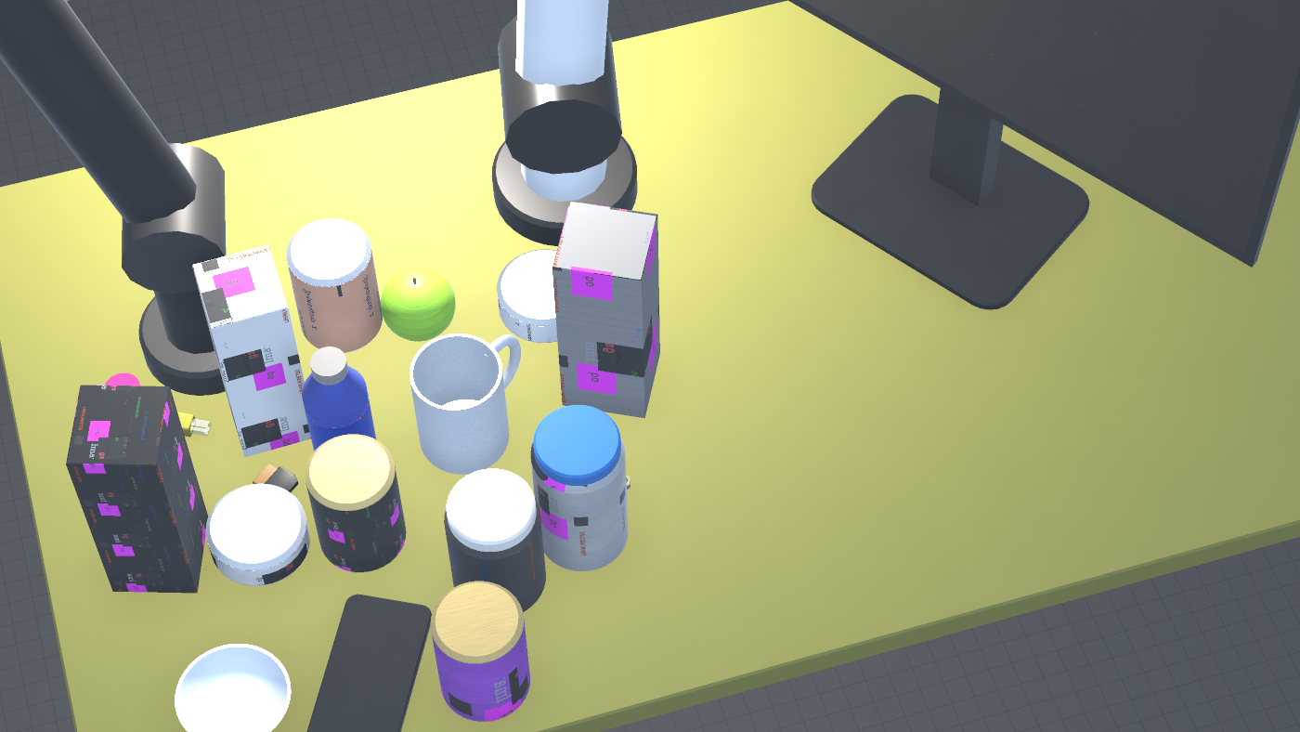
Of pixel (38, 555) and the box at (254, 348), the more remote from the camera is pixel (38, 555).
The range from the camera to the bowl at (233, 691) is 2.2 m.
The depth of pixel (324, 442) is 2.2 m.
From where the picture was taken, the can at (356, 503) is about 2.1 m away.
